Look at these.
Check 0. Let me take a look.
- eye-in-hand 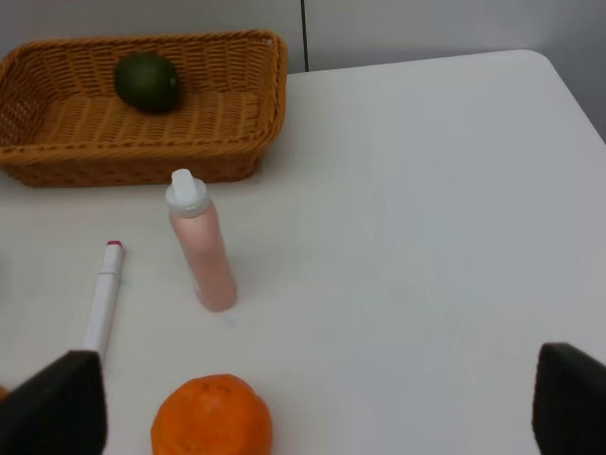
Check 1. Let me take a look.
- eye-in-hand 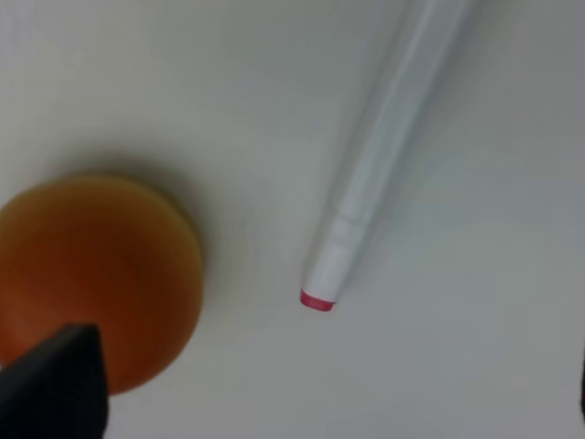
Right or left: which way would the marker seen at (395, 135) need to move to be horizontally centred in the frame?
left
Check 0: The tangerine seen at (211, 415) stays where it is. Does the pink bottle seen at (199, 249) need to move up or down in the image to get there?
down
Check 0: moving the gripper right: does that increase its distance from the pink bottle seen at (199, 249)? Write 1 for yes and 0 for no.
1
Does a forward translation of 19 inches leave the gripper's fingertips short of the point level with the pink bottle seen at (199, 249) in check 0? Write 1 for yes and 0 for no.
0
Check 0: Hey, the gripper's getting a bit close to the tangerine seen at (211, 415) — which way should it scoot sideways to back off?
right
